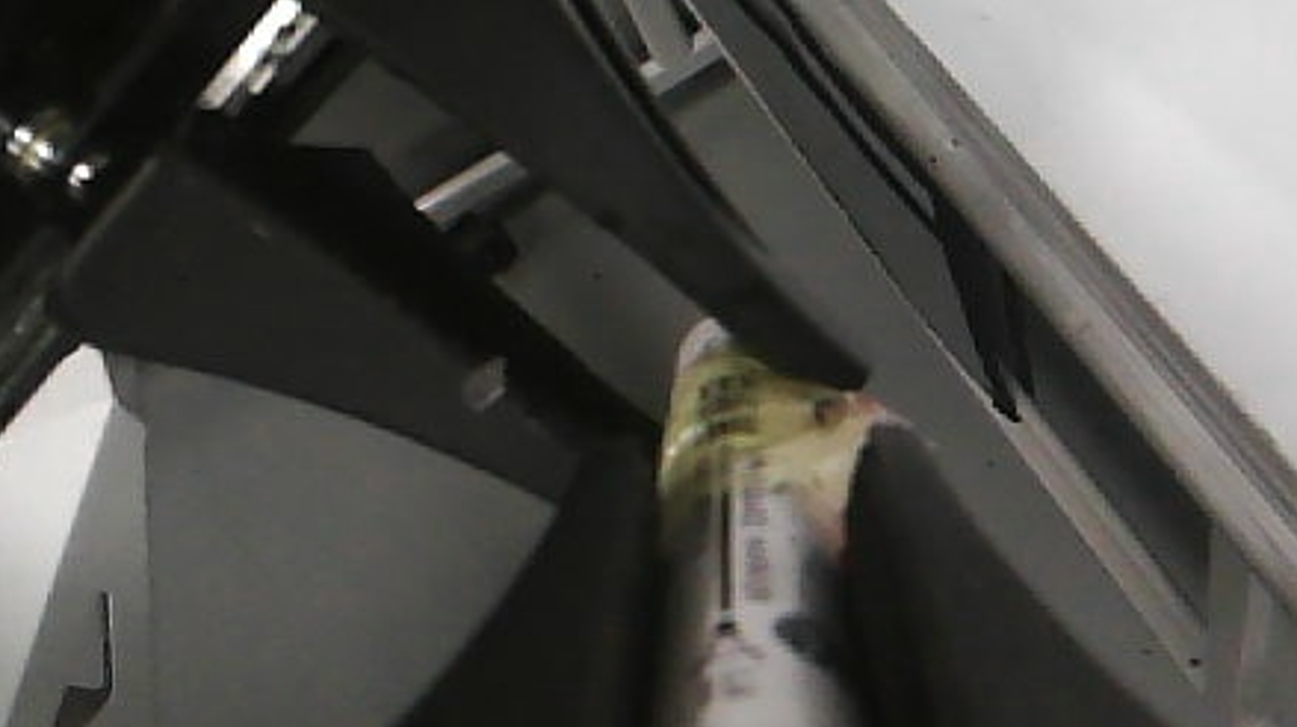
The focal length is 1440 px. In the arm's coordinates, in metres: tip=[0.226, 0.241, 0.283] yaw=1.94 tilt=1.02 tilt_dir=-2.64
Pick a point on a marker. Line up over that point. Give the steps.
Marker: pixel (760, 601)
Going straight down, the gripper lands at: (765, 548)
Gap right in the picture ~ 0.004 m
Gap up in the picture ~ -0.012 m
Picture right, in the arm's axes = (cos(yaw), sin(yaw)) = (cos(1.94), sin(1.94)) = (-0.361, 0.933)
Picture up, in the arm's axes = (-sin(yaw), cos(yaw)) = (-0.933, -0.361)
Move = gap right * picture right + gap up * picture up = 0.004 * (-0.361, 0.933) + (-0.012) * (-0.933, -0.361) = (0.010, 0.008) m
Goal = tip + move = (0.226, 0.241) + (0.010, 0.008) = (0.236, 0.249) m
Length of the move = sqrt(0.010**2 + 0.008**2) = 0.013 m
Already lined up (within 0.02 m)? 0.013 < 0.02, so yes
